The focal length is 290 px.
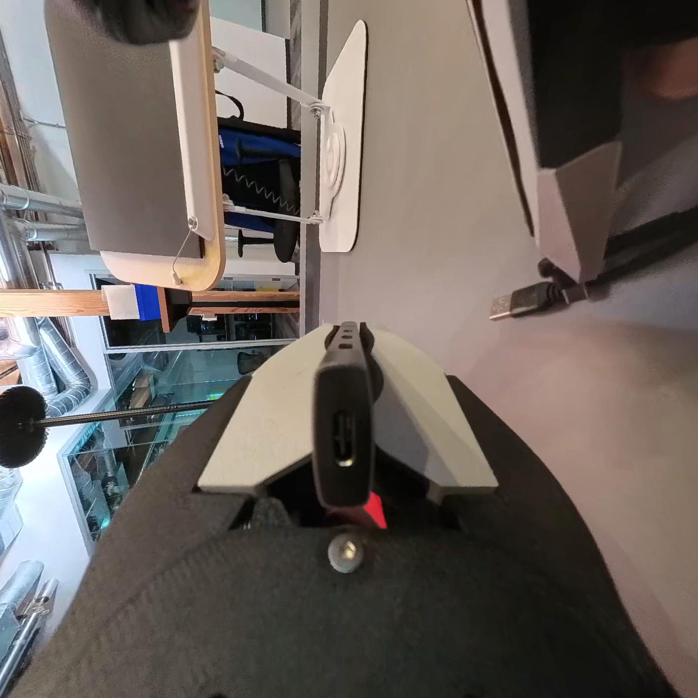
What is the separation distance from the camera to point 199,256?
0.338 meters

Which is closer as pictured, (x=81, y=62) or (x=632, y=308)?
(x=632, y=308)

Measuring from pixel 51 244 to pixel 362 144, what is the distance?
4.763 m

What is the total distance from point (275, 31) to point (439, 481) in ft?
20.054

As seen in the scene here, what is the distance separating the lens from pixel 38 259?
3066 millimetres

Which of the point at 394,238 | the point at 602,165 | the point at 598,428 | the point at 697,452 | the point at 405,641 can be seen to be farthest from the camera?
the point at 394,238

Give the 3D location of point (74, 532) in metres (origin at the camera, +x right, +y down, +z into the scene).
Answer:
(-2.724, 1.815, 2.904)

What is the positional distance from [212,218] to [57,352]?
12.824 ft

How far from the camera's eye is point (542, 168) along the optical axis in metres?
0.068

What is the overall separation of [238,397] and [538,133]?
0.314 feet

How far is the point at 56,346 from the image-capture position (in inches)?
117.87

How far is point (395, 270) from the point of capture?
271mm

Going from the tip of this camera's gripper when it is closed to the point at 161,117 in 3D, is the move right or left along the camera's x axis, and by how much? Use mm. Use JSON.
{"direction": "left", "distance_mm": 200}

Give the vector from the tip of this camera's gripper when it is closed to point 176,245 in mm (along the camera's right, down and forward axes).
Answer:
(-206, -113, 206)

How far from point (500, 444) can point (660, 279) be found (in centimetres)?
9.1

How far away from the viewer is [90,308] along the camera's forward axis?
2.331 m

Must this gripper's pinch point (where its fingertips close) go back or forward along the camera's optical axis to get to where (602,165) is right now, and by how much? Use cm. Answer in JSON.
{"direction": "back", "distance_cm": 7.5}

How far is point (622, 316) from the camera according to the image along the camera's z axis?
11.2 centimetres

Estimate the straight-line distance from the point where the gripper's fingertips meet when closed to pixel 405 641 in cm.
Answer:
11.5

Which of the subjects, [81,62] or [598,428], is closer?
[598,428]

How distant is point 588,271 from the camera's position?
104mm

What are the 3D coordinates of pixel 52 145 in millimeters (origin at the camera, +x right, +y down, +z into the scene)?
(-3342, -2295, 3305)

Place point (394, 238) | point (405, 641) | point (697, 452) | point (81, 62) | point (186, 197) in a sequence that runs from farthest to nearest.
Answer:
point (81, 62) → point (186, 197) → point (394, 238) → point (697, 452) → point (405, 641)

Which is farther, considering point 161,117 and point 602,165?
point 161,117

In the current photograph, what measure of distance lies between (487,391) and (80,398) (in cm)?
410.8

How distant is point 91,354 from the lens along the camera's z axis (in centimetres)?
355.4

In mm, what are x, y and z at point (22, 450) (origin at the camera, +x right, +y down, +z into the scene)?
(-1653, 517, 1484)
